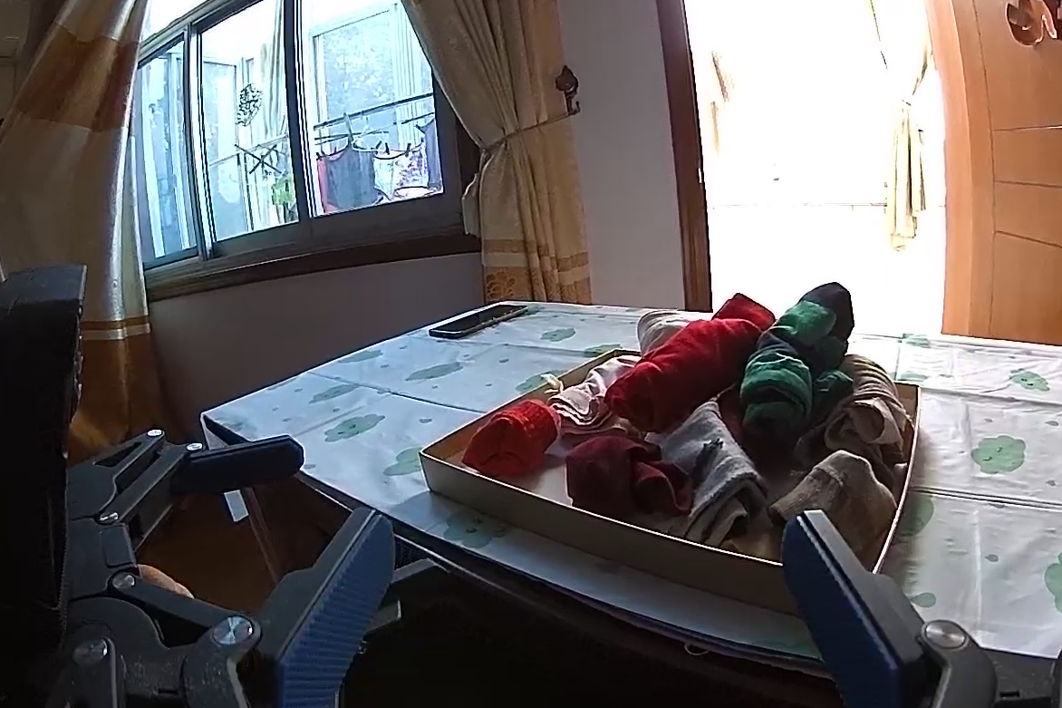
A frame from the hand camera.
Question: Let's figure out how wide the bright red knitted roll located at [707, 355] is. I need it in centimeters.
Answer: It's about 5.1 cm across.

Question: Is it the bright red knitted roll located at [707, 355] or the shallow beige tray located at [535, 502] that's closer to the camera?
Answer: The closer one is the shallow beige tray.

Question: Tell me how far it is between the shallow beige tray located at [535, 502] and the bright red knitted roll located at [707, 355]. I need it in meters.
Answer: I'd say 0.160 m.

